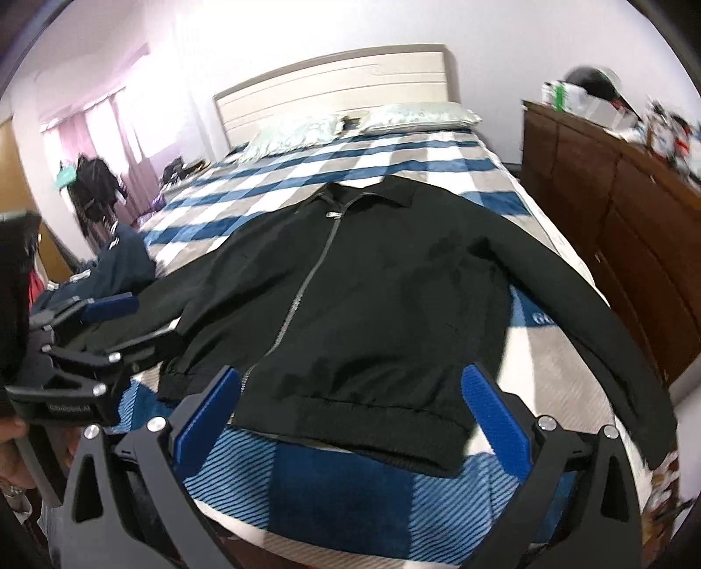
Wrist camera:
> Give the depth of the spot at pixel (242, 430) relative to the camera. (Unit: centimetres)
27.3cm
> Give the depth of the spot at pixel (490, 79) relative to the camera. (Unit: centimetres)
127.4cm
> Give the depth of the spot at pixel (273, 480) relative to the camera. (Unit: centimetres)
22.5cm
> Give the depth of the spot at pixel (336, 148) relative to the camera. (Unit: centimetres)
129.7cm
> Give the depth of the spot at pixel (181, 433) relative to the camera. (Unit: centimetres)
6.3cm
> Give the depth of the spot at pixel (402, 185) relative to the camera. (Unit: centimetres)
60.2cm
